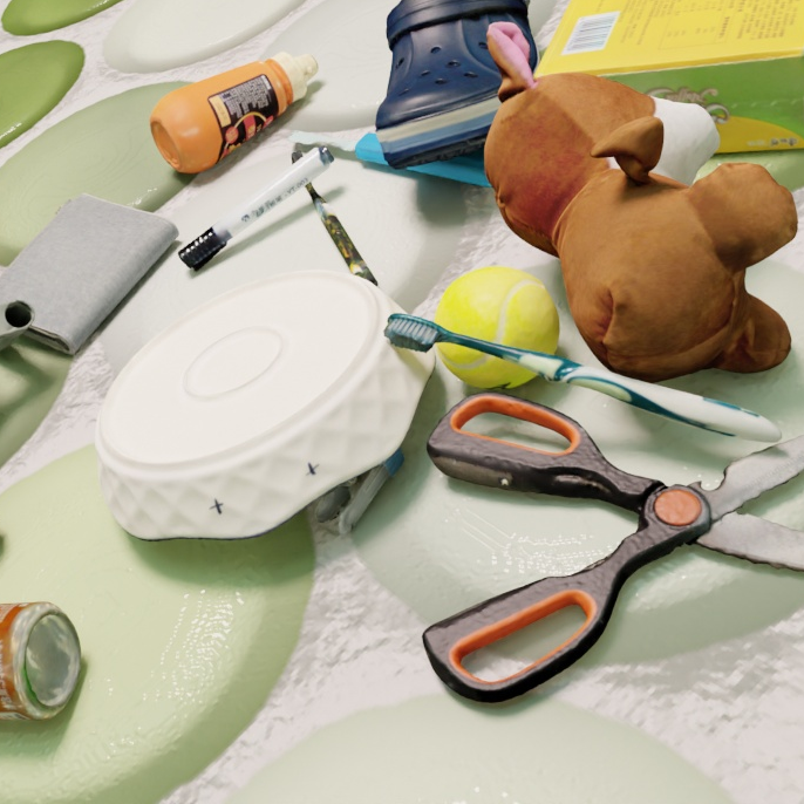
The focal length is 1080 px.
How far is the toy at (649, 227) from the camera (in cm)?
54.1
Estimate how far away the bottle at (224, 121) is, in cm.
87.6
